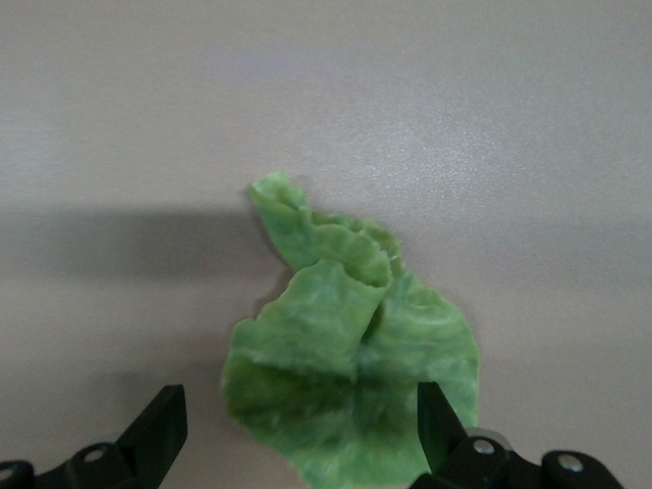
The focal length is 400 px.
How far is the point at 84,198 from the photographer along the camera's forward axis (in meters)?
0.159

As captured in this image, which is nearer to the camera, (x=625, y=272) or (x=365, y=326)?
(x=365, y=326)

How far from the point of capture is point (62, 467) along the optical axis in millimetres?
100

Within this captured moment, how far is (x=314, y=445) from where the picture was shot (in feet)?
0.504

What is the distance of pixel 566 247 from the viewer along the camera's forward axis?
169mm

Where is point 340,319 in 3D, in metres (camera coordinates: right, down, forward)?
(0.005, 0.027, 0.148)

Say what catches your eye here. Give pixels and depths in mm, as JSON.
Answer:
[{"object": "lettuce", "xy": [351, 372], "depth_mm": 153}]

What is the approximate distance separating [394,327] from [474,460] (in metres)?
0.062

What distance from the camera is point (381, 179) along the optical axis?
0.162m

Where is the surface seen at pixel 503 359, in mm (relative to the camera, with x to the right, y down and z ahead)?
(78, 50, 174)

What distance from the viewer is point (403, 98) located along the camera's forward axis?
15.9 centimetres

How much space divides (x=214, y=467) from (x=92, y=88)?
168 mm

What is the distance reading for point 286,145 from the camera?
159 mm

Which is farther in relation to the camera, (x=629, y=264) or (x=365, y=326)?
(x=629, y=264)

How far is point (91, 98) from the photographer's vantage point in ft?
0.506

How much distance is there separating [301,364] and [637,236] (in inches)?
6.05

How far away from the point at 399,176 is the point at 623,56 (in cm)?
10.4
